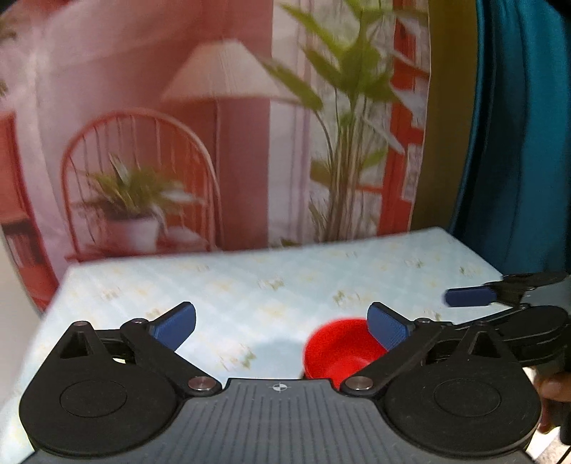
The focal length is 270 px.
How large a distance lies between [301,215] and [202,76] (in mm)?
385

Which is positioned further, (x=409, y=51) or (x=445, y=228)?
(x=445, y=228)

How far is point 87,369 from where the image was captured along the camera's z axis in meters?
0.054

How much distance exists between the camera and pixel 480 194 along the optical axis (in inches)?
23.22

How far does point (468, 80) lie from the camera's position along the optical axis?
54.9 centimetres

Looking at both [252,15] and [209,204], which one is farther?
[209,204]

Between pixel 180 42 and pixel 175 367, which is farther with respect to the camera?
pixel 180 42

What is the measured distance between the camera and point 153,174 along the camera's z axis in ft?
1.722

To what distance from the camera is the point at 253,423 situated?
0.048 meters

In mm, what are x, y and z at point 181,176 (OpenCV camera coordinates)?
(-213, -141, 540)

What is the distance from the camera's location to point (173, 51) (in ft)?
1.328

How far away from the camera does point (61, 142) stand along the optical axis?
43.5cm

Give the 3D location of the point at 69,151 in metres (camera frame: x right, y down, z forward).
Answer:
(-0.490, -0.210, 0.452)

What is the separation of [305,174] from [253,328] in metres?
0.361

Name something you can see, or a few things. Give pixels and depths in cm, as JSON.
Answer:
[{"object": "table", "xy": [321, 271], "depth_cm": 50.8}]

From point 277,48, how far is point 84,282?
24.43 inches

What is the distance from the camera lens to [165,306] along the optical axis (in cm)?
40.5
